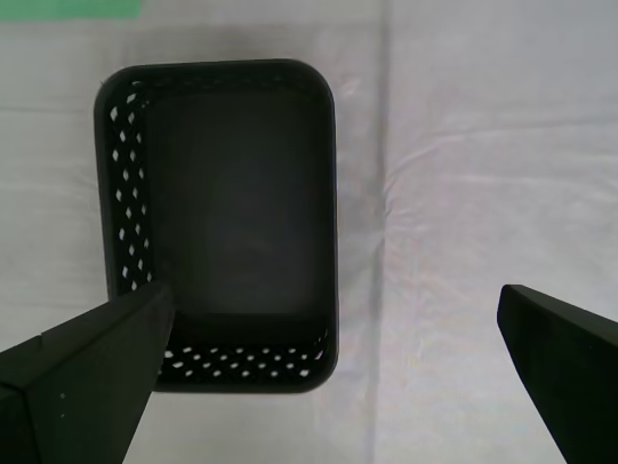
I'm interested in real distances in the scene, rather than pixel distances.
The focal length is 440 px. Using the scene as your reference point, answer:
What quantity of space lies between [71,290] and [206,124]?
0.527ft

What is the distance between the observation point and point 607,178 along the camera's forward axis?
294 millimetres

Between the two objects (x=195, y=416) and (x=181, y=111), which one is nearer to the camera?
(x=181, y=111)

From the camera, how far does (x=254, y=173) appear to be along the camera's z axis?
0.303 meters

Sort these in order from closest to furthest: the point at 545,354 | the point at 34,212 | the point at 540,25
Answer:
the point at 545,354 < the point at 540,25 < the point at 34,212

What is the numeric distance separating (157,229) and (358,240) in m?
0.142

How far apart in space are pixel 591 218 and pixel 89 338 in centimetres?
32.1

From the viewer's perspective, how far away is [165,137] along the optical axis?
302 mm

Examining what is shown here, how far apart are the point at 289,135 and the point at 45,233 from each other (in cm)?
19.3

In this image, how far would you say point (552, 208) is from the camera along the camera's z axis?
0.299 m

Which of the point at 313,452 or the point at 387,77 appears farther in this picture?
the point at 313,452

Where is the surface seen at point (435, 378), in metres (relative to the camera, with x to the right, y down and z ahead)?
(0.091, 0.106, 0.324)

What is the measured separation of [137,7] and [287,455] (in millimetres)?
339

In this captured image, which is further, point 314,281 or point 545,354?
point 314,281

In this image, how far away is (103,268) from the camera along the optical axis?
32.1 cm

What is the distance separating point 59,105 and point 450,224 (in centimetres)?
28.3

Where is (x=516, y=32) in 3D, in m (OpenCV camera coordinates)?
(0.132, -0.127, 0.280)

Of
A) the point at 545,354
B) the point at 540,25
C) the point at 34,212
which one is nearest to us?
the point at 545,354

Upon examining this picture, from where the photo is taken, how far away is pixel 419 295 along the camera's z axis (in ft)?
1.029

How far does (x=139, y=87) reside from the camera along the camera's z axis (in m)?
0.264

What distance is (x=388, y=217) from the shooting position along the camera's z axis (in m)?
0.305

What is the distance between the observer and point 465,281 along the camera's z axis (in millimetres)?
311

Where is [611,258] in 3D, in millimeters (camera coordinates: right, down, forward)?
(205, 18, 304)
